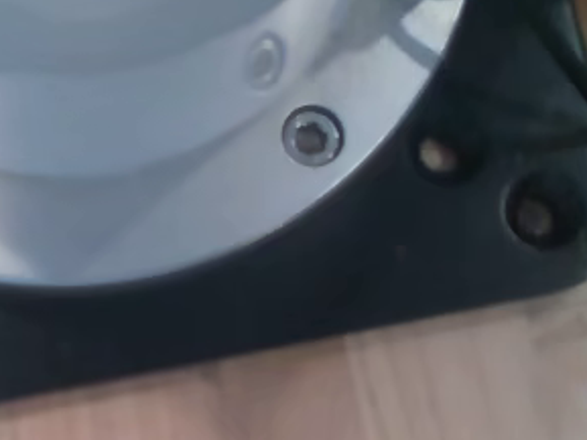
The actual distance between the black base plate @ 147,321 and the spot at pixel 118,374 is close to 1 cm.
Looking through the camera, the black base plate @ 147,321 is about 18 cm away.
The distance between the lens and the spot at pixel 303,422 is 18 cm.
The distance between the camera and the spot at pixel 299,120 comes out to 18 cm.
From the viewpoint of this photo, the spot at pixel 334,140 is 18 cm away.
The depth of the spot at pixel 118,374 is 18 cm.
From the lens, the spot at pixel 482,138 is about 19 cm away.
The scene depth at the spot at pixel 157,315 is 18 cm.
